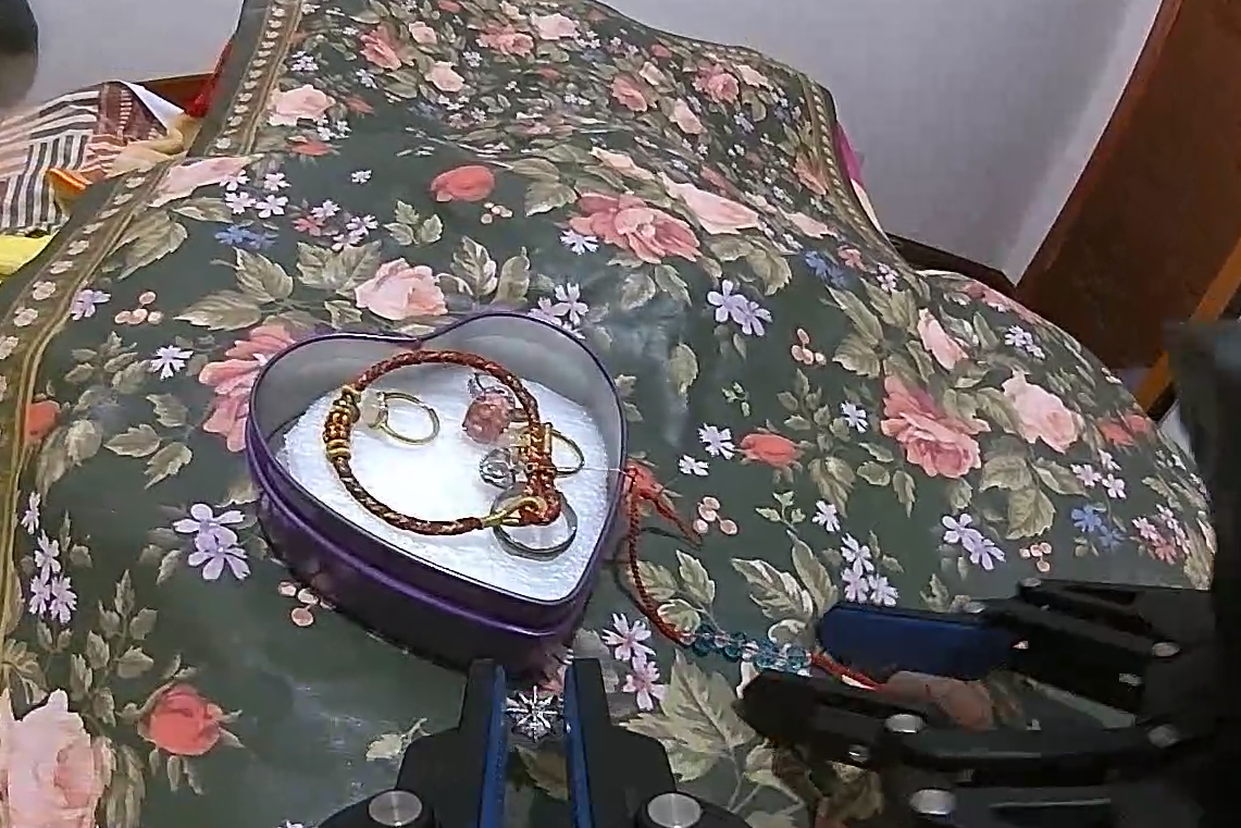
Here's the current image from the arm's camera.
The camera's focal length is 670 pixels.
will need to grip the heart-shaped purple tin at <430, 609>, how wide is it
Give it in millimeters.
About 89 millimeters, judging by the image.

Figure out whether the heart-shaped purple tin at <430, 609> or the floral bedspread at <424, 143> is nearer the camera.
It's the heart-shaped purple tin.

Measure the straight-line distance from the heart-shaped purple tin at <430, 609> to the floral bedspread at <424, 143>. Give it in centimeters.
Roughly 25.7 centimeters.

